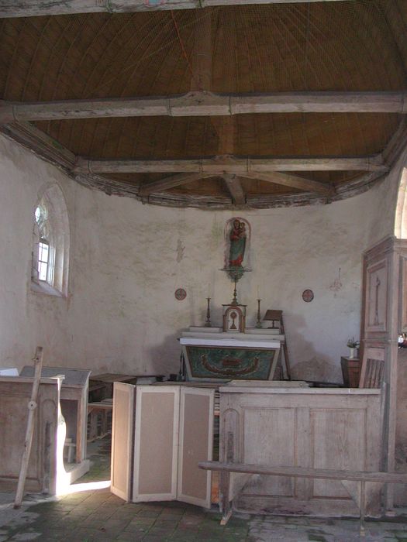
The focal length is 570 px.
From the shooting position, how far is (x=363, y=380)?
22.6 ft

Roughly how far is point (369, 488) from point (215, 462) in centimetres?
157

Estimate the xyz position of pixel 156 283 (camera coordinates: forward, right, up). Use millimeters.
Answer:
(12836, -1049, -288)

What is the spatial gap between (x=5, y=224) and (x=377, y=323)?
5.41 metres

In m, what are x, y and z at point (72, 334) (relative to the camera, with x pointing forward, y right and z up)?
(10.65, -2.45, -1.20)

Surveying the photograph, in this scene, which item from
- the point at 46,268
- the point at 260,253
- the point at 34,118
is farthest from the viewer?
the point at 260,253

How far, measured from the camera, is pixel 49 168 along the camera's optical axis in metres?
9.97

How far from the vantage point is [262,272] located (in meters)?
12.8

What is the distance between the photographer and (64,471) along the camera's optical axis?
6133 mm

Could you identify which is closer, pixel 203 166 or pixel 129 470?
pixel 129 470

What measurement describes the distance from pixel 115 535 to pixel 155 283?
27.0ft

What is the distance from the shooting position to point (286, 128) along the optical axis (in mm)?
11414

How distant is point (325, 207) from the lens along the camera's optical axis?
12.4 metres

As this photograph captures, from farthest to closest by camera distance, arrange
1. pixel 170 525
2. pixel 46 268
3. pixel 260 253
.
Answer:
pixel 260 253 > pixel 46 268 > pixel 170 525

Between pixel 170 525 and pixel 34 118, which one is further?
pixel 34 118

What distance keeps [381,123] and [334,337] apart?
14.9 feet

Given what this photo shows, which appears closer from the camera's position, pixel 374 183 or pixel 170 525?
pixel 170 525

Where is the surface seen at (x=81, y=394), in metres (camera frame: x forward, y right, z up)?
(6.84, -1.46, -1.49)

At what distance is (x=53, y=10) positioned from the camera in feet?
19.1

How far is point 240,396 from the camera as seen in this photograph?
563cm

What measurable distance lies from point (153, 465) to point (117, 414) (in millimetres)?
709

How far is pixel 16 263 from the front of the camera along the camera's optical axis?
8664 mm

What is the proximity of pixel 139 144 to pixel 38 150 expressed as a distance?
9.70ft
